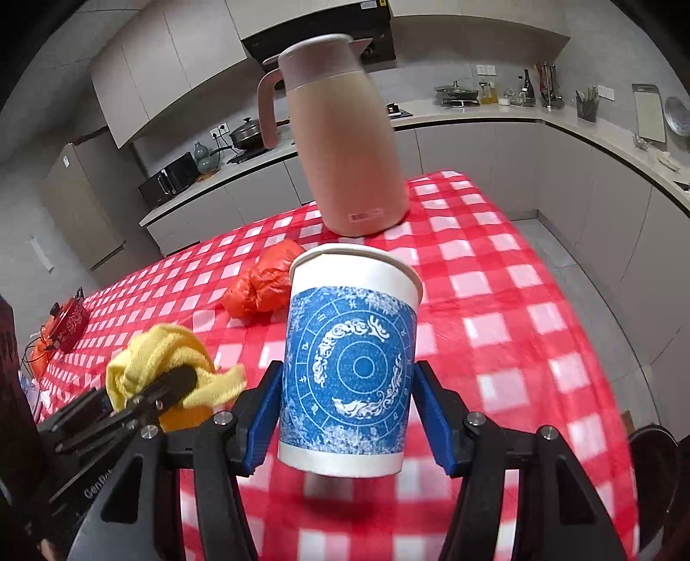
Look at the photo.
the blue paper cup real width = 2.1 inches.
farther one between the blue paper cup and the orange plastic bag located at (x=259, y=289) = The orange plastic bag.
distance camera to the tall pink thermos jug = 9.3 inches.
